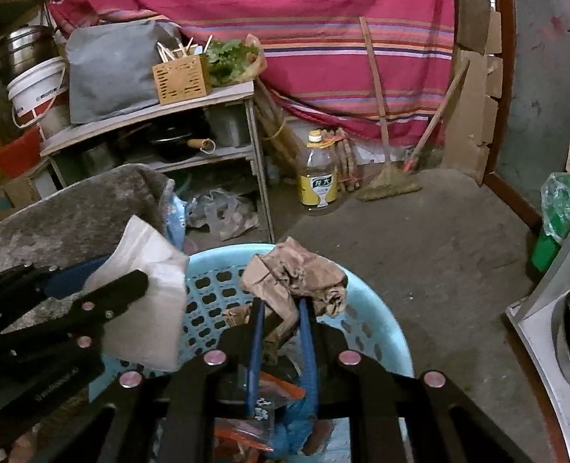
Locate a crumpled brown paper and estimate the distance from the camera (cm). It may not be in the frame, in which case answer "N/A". <293, 279>, 12.7 cm
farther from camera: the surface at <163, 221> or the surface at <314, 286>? the surface at <163, 221>
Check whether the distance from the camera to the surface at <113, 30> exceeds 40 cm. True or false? true
